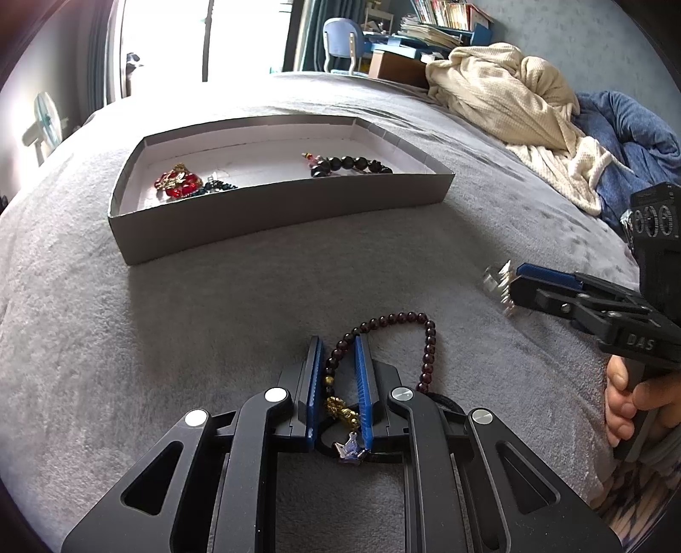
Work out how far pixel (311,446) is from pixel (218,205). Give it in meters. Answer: 0.13
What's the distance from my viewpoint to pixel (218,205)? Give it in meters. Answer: 0.14
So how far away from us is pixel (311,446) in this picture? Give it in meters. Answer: 0.07
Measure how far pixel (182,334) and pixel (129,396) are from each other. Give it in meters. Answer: 0.04
